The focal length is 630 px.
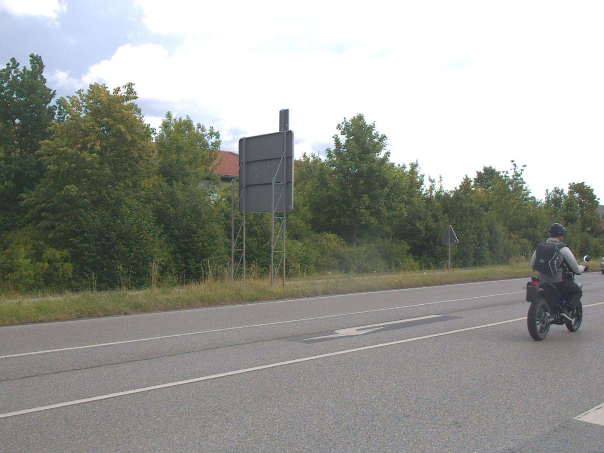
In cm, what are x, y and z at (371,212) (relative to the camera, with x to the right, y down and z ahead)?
(379, -72, 3463)

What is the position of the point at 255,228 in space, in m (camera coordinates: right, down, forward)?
(-2.03, 0.08, 27.52)

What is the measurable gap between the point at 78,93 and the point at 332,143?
1499 centimetres

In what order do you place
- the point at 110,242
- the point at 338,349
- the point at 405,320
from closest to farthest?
the point at 338,349
the point at 405,320
the point at 110,242

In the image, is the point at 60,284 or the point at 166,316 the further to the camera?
the point at 60,284

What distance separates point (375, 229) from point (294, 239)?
7.90 m

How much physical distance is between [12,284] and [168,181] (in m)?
10.4

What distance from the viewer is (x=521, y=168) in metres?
47.6

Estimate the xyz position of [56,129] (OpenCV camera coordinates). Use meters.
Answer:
(-11.09, -4.19, 28.40)

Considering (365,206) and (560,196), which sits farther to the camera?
(560,196)

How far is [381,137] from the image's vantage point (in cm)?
3601

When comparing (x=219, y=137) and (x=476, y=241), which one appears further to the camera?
(x=476, y=241)

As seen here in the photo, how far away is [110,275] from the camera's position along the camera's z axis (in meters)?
22.1

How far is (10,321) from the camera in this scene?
41.4 ft

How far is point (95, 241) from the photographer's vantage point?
22068mm

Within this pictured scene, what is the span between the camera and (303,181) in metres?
38.4

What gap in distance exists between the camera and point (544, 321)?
9.76 meters

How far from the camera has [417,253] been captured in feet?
125

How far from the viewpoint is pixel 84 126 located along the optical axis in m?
23.0

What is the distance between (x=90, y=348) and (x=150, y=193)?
18.0 metres

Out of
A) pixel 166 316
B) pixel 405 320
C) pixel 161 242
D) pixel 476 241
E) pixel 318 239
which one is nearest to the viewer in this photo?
pixel 405 320

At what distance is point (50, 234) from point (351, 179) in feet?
52.5

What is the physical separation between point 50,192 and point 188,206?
23.0 feet
